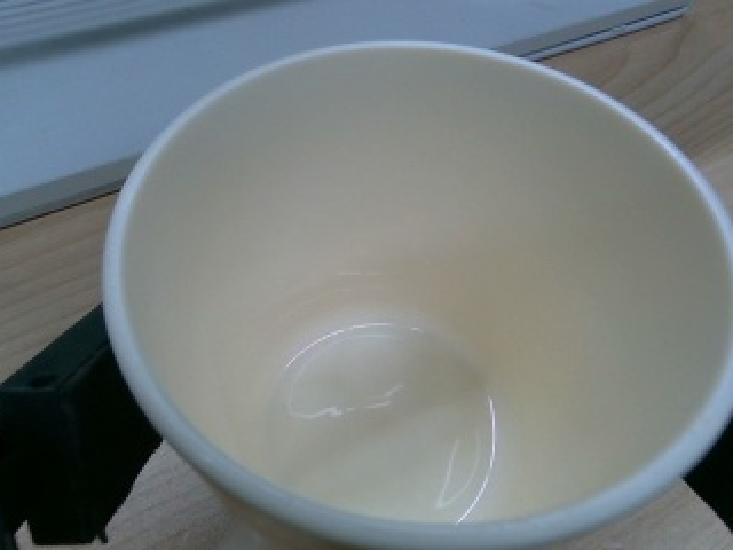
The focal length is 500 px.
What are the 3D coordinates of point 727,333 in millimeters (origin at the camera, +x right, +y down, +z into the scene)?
(46, 7, 65)

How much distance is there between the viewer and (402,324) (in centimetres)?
13.6

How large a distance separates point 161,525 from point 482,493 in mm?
80

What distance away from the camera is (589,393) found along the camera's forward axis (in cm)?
8.8

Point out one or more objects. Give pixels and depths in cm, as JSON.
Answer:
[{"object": "cream paper cup", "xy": [431, 299], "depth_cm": 12.8}]

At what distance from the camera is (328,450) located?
0.374ft

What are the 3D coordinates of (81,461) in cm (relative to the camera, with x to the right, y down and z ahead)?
(-3.7, 2.5, 6.3)

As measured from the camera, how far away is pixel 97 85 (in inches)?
7.96

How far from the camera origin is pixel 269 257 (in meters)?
0.102

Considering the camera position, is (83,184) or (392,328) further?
(83,184)

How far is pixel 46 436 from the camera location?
61 millimetres

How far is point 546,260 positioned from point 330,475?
0.065 metres

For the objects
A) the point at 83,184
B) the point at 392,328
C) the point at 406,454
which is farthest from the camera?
the point at 83,184

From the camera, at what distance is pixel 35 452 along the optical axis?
6.2 centimetres

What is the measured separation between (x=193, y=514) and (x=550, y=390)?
9.3cm

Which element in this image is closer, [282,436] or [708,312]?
[708,312]

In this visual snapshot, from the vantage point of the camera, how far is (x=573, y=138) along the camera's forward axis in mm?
89

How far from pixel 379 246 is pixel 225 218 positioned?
0.040 metres
